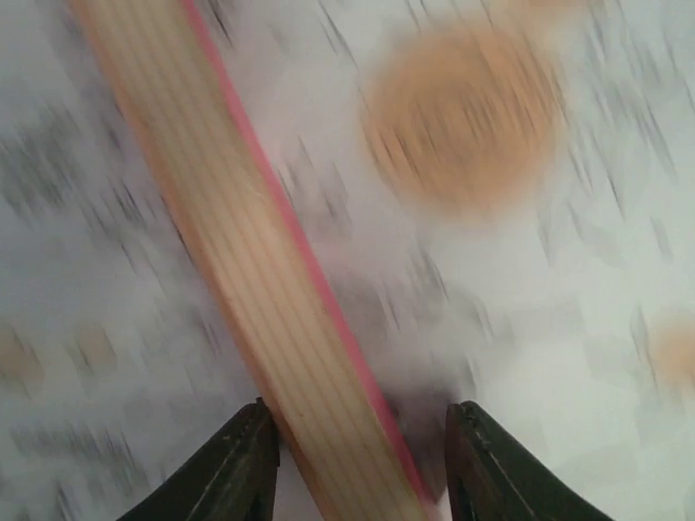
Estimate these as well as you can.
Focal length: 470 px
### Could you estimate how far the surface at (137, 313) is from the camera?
around 98 millimetres

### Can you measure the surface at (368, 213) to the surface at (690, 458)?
around 85 millimetres

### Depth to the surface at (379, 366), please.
around 97 millimetres

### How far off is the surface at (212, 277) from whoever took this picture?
around 90 millimetres

